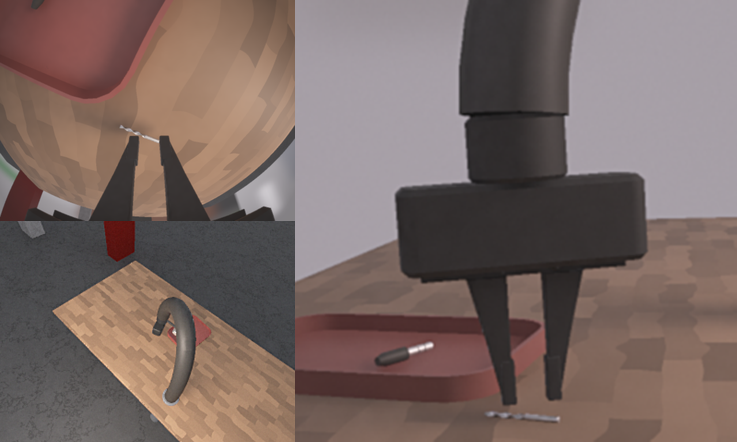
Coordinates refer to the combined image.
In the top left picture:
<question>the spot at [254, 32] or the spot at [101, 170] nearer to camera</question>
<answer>the spot at [254, 32]</answer>
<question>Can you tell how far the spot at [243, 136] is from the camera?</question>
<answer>0.145m</answer>
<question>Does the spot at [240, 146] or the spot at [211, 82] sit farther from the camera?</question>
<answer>the spot at [240, 146]</answer>
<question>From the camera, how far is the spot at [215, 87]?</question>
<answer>0.104m</answer>
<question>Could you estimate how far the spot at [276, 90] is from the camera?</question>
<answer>0.102m</answer>
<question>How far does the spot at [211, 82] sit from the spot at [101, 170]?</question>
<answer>0.203m</answer>
